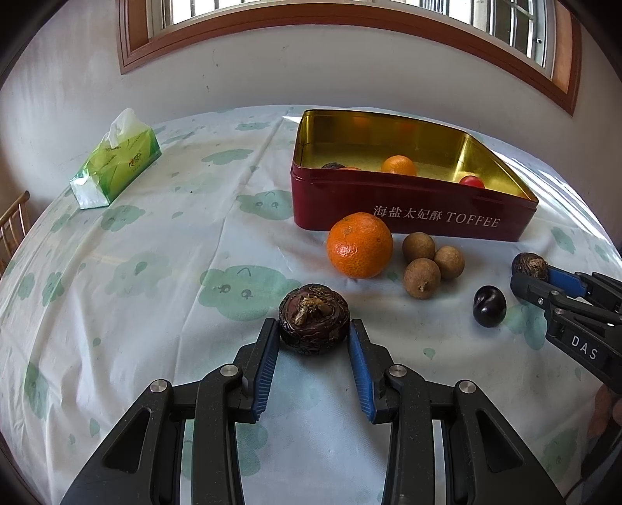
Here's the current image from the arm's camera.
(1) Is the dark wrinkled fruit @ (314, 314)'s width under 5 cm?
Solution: yep
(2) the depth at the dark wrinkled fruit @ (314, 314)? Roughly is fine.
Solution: 11 cm
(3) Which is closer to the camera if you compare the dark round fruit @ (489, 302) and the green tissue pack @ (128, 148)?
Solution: the dark round fruit
